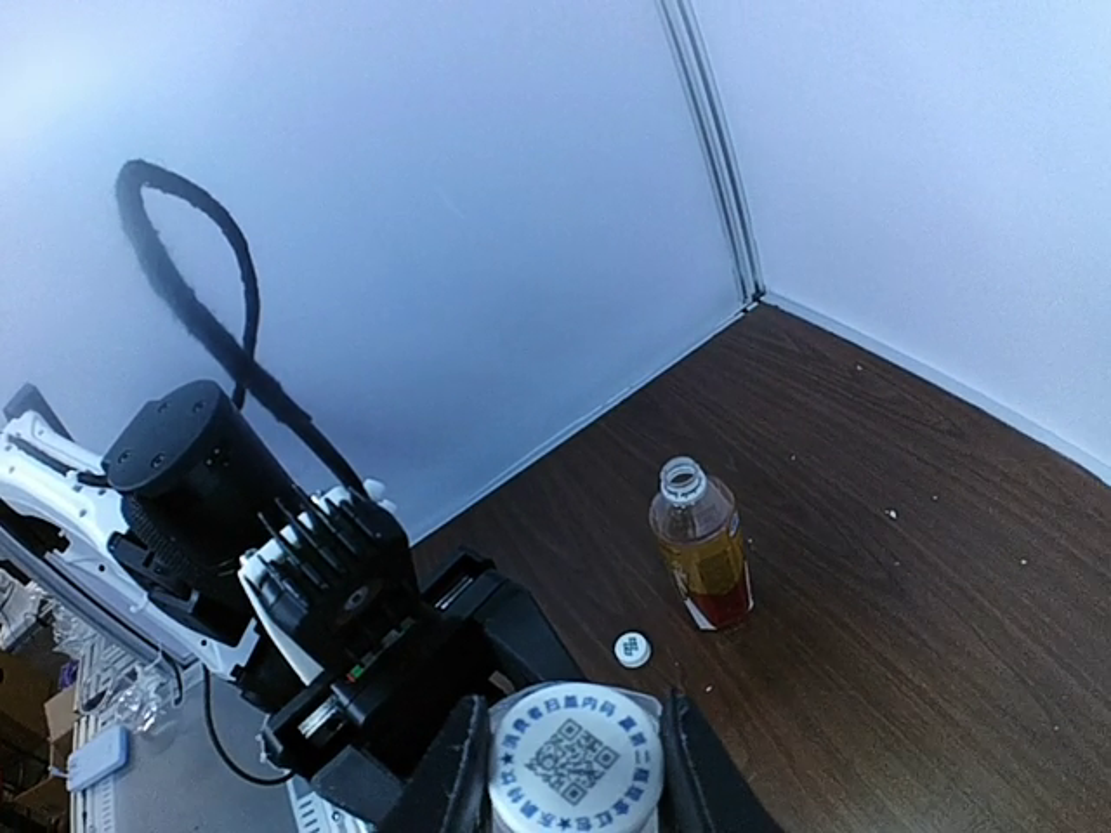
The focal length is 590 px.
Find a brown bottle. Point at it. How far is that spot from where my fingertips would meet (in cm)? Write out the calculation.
Where the fingertips would meet: pixel (573, 728), depth ~ 9.2 cm
Brown bottle: pixel (702, 556), depth ~ 40.7 cm
Ahead = object depth - fingertip depth = 40.7 - 9.2 = 31.5 cm
Right of the fingertips ~ 9.7 cm
Down from the fingertips ~ 4.8 cm
Distance = sqrt(ahead**2 + right**2 + down**2) = sqrt(31.5**2 + 9.7**2 + 4.8**2) = 33.3 cm
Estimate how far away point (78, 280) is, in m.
0.43
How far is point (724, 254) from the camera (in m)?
0.81
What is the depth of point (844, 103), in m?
0.50
